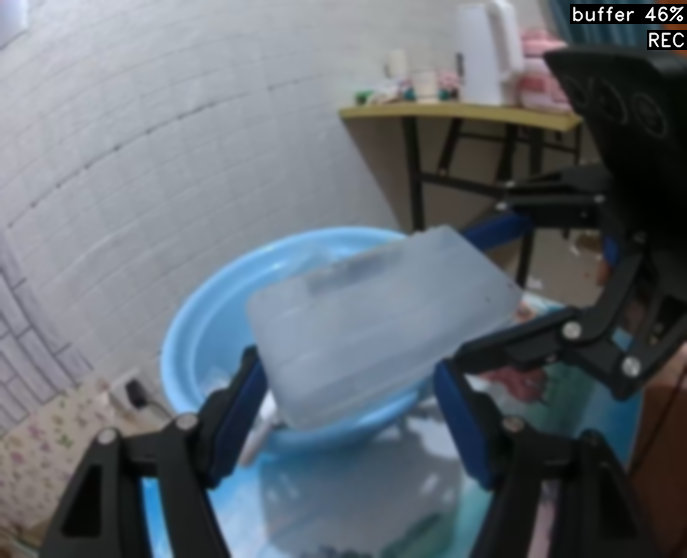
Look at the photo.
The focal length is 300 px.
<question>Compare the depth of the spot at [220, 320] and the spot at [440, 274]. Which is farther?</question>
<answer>The more distant is the spot at [220, 320].</answer>
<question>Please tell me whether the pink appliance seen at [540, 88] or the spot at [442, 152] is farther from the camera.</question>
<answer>My answer is the spot at [442, 152].</answer>
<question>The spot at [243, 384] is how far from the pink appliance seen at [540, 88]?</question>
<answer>Looks like 0.561 metres.</answer>
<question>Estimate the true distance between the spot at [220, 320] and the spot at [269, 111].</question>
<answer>0.554 metres</answer>
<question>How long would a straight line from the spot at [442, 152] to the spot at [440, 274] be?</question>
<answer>I get 0.787 metres.</answer>
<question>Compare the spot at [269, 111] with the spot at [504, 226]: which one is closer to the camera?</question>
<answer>Looks like the spot at [504, 226].</answer>
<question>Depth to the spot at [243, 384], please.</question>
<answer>About 0.092 metres from the camera.</answer>
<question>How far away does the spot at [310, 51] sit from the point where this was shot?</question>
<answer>It's roughly 0.611 metres from the lens.</answer>
